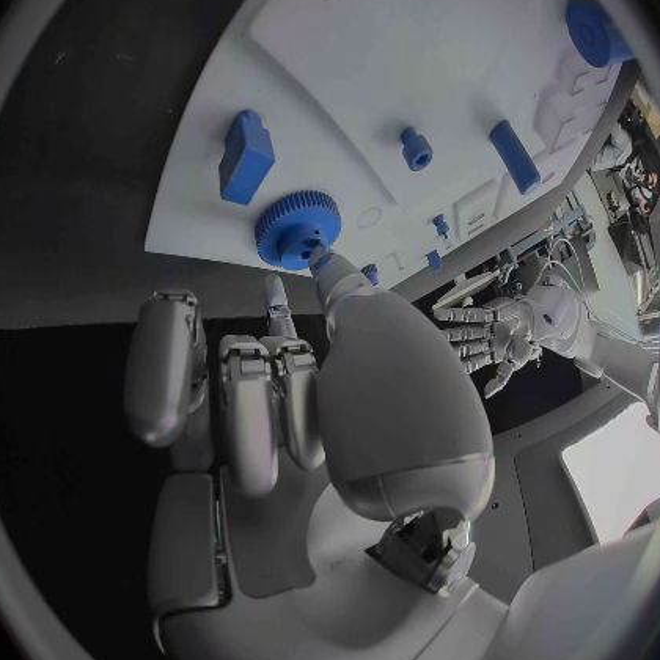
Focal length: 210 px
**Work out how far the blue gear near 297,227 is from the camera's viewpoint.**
12.2cm

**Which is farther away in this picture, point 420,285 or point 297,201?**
Point 420,285

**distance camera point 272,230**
11.8cm

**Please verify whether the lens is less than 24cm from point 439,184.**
Yes

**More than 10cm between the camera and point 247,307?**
Yes

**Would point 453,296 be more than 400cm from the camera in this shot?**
No

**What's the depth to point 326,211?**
12.1cm

